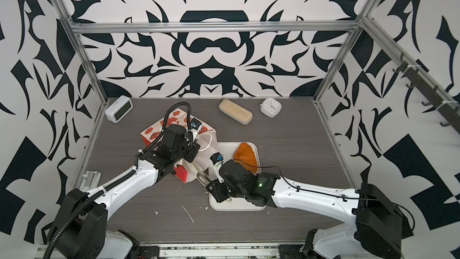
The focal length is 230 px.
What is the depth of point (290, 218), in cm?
84.7
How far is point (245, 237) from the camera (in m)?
0.801
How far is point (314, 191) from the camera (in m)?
0.510
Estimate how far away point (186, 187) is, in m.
0.908
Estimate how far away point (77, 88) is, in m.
1.040
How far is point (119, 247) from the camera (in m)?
0.597
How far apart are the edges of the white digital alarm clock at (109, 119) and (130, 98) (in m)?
0.145
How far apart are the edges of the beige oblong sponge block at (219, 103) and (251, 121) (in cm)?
18.9
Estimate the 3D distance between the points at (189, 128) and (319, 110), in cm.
85.6
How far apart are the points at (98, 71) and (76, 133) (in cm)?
33.1
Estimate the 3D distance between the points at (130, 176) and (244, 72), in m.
0.833
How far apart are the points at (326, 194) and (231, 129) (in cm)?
65.3
